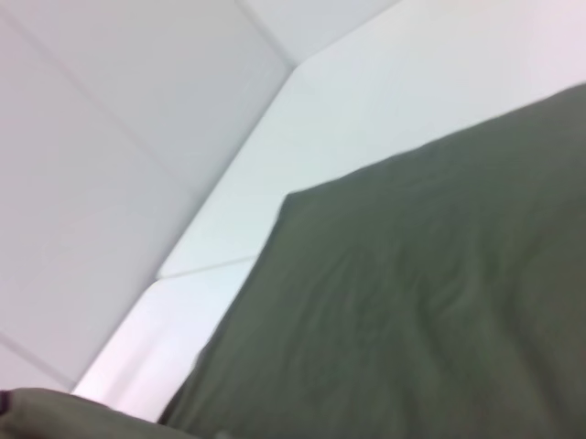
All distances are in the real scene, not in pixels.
Q1. For the log: distance between the spot at (6, 24) and the spot at (477, 251)?
A1. It comes to 837 millimetres.

Q2. Between the spot at (504, 213) and the spot at (6, 24), which is nearer the lens?
A2. Pretty sure it's the spot at (504, 213).

Q3. i need the depth for the spot at (477, 251)
A3. Roughly 441 millimetres from the viewpoint.

